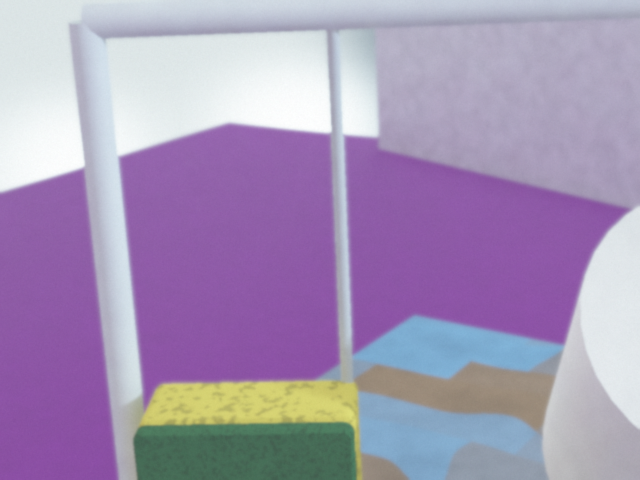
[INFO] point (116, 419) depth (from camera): 0.4 m
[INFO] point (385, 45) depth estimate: 5.5 m
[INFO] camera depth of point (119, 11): 0.3 m
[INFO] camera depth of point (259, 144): 5.9 m
